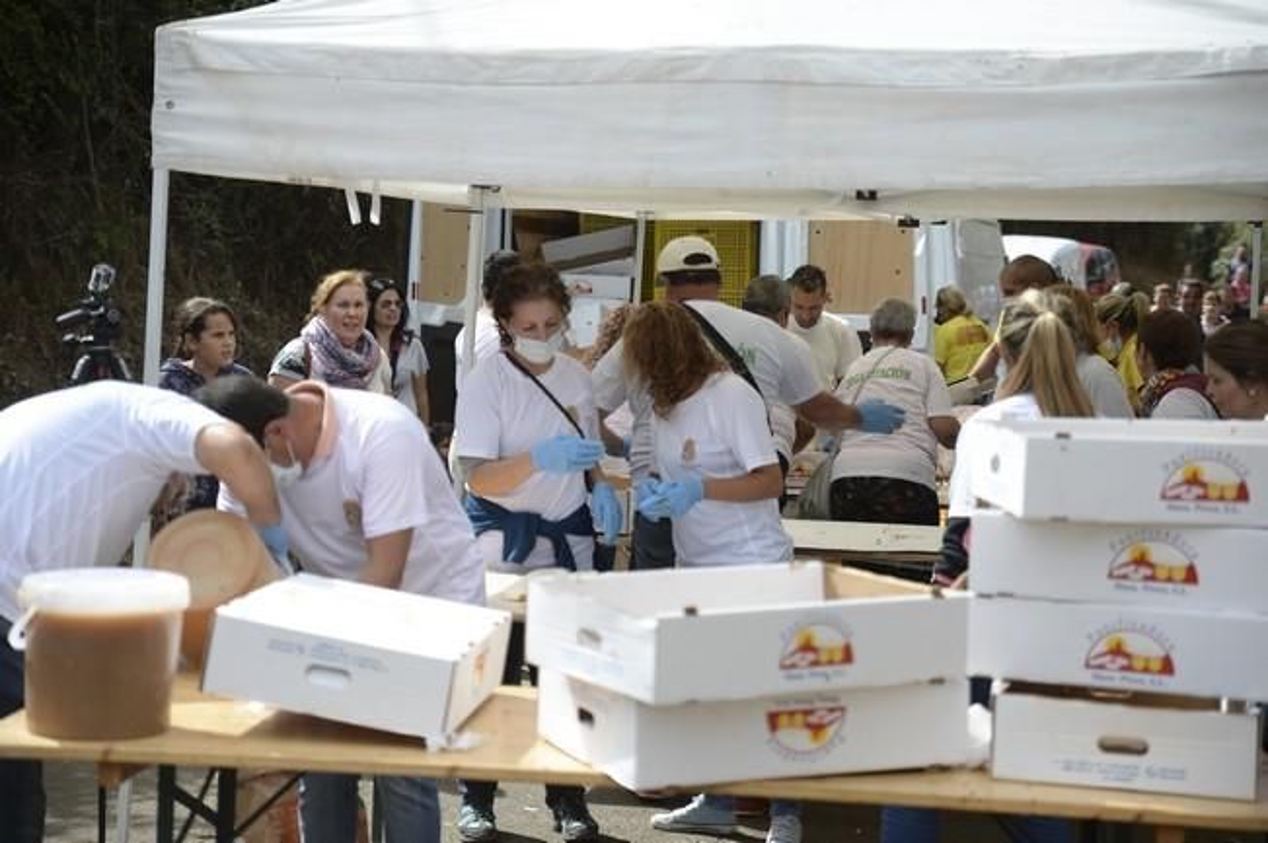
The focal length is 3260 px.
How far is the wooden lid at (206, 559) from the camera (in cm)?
648.4
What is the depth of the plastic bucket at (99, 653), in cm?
568.3
